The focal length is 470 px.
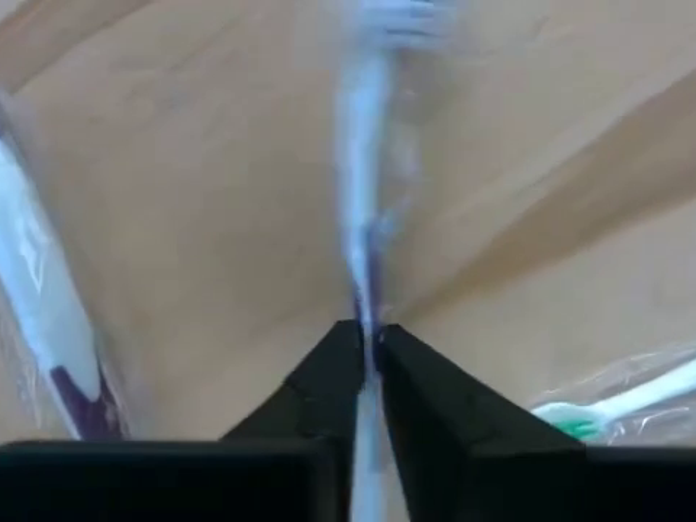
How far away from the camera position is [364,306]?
0.114 meters

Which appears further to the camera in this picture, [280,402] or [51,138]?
[51,138]

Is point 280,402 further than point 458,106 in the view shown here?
No

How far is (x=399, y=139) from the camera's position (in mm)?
106

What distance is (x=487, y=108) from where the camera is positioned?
10.9 cm

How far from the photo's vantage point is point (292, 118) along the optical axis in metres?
0.103

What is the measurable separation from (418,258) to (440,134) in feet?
0.097

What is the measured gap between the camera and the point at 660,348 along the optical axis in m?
0.135

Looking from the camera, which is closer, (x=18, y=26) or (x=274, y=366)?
(x=18, y=26)

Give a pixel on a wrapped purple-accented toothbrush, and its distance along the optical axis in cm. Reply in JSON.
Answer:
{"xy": [363, 189], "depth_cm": 10.6}

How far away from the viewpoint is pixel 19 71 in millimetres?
94

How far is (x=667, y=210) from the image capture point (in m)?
0.123

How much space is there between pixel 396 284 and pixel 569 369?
0.189 feet

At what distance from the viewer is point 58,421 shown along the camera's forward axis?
111mm

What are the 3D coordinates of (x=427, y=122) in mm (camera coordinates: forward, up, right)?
(106, 31, 17)

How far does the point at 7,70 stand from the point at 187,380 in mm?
81

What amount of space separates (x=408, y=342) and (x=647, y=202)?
77mm

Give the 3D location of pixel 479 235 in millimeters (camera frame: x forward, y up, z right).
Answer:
(118, 6, 32)
